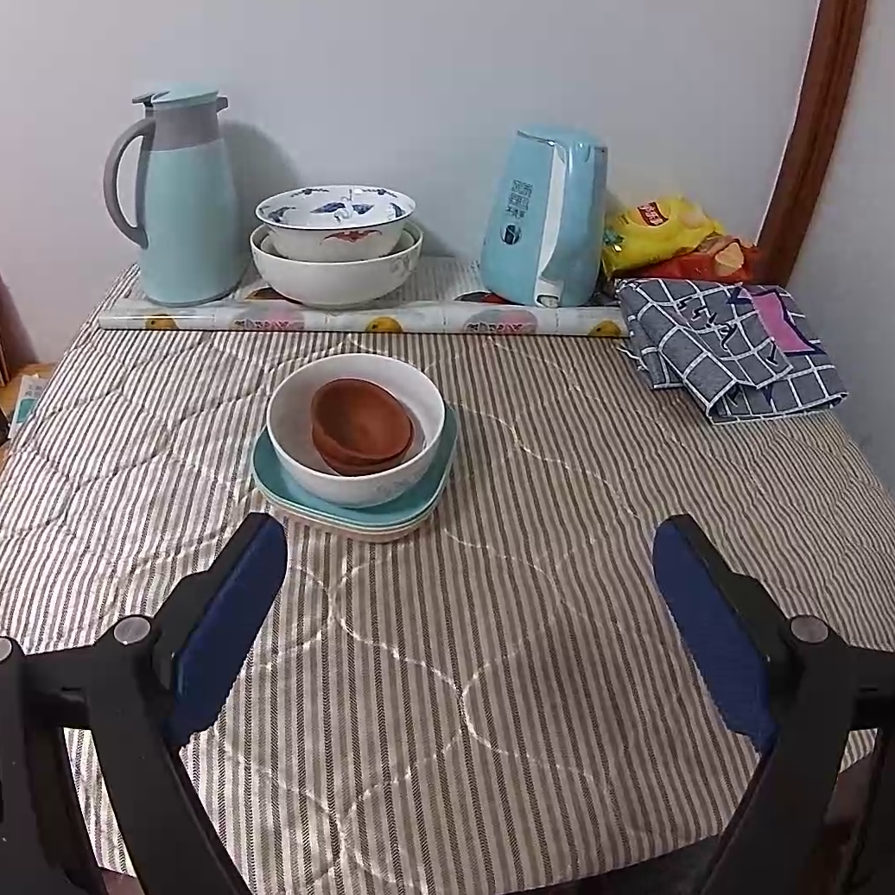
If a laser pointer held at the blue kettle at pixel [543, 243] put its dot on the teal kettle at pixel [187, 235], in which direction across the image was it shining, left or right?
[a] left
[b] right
[a]
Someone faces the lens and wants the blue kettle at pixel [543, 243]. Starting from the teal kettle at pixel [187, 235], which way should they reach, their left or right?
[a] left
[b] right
[a]
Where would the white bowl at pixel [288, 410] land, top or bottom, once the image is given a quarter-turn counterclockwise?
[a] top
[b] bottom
[b]
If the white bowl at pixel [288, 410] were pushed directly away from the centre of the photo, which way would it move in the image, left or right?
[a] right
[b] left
[b]
